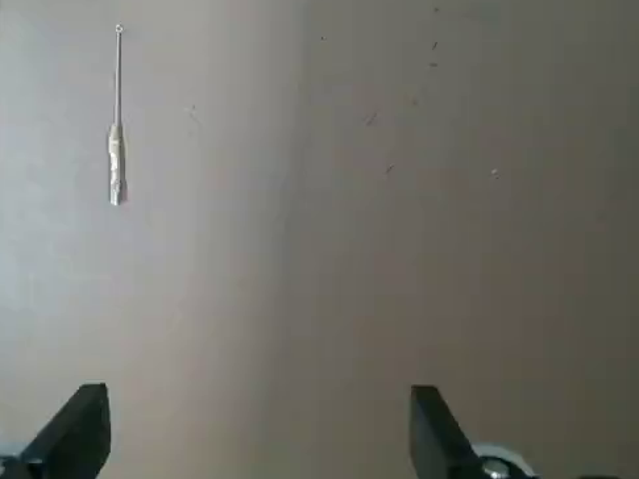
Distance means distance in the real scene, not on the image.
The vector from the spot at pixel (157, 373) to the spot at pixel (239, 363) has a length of 4.0 inches.
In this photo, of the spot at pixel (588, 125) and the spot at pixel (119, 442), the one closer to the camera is the spot at pixel (588, 125).
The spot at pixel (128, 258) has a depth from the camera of 22.8 inches.
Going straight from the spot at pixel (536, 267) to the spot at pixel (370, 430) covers 10.7 inches.
